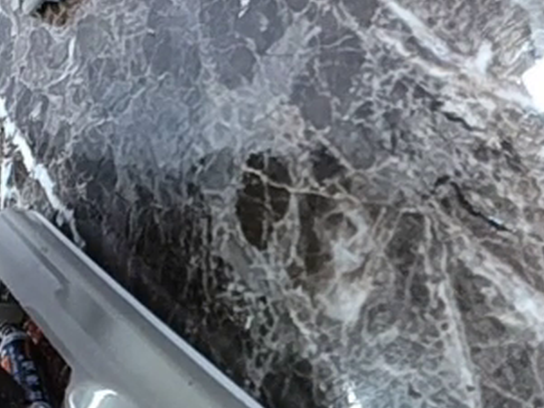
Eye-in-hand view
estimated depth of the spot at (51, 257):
0.146 m
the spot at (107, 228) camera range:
0.159 m
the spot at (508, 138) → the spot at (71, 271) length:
0.100 m
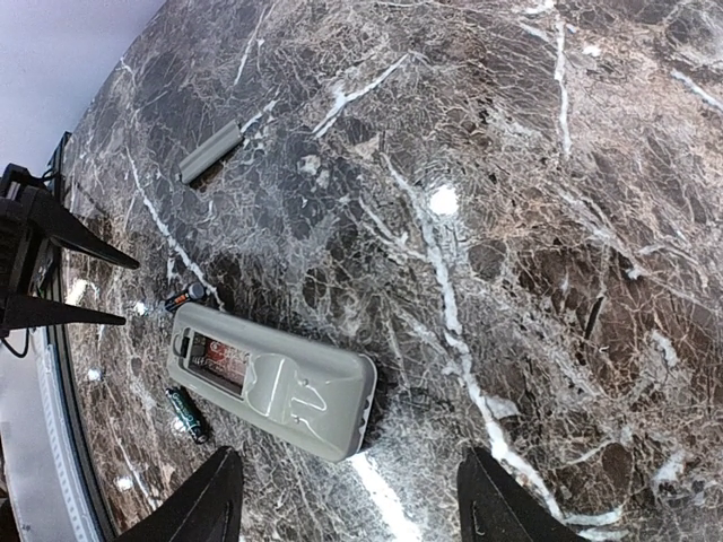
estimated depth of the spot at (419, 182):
0.173 m
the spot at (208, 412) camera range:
0.212 m
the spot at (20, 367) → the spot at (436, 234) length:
0.644 m
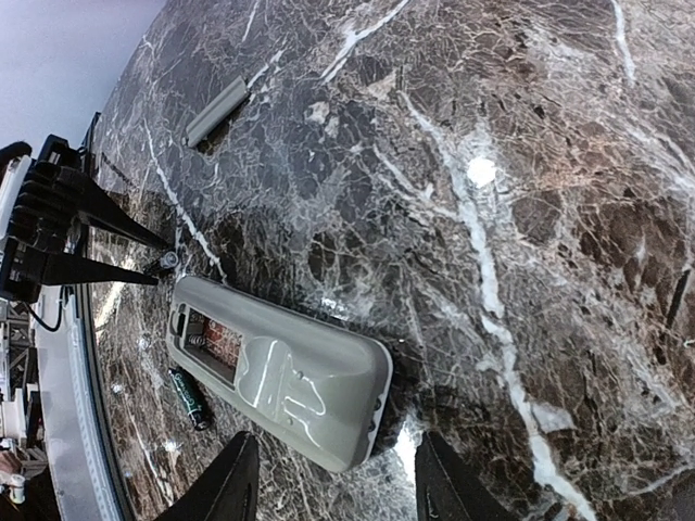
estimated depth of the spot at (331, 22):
0.173 m
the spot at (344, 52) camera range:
0.162 m
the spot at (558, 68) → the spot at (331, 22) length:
0.125 m
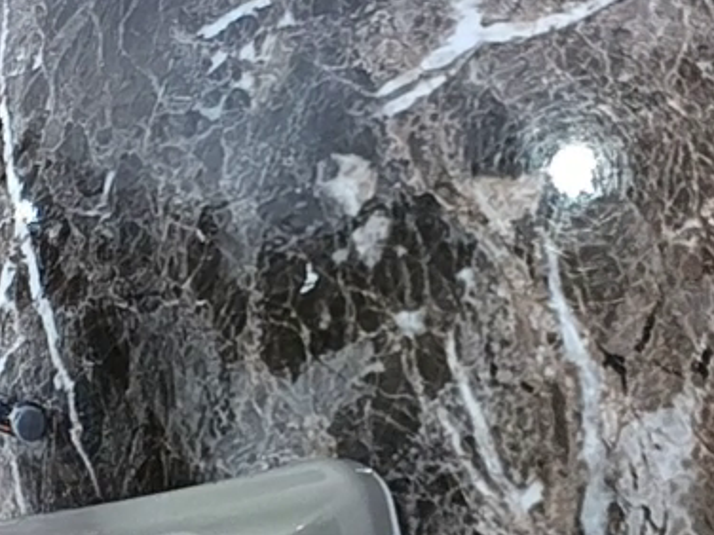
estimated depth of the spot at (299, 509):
0.102 m
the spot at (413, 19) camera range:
0.143 m
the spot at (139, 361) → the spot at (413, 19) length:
0.105 m
